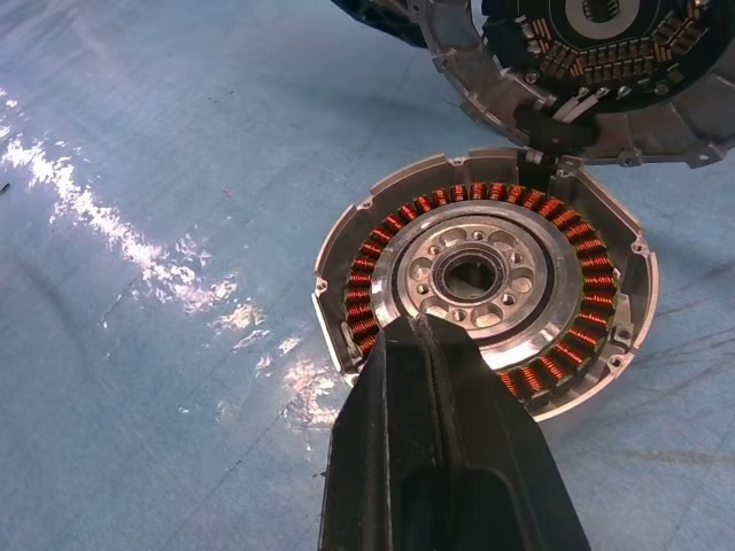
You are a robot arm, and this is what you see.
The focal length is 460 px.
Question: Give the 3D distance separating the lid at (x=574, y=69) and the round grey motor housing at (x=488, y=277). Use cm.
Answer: roughly 6.3cm

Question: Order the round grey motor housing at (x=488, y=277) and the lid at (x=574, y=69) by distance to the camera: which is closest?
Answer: the lid

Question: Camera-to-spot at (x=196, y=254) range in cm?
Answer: roughly 21.5cm

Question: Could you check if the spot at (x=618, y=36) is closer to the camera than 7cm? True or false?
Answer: false

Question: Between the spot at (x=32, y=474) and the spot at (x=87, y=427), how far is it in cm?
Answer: roughly 2.5cm

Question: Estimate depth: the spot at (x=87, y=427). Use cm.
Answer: roughly 17.7cm

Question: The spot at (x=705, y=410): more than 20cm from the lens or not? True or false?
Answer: false

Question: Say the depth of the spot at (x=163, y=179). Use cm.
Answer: roughly 25.4cm

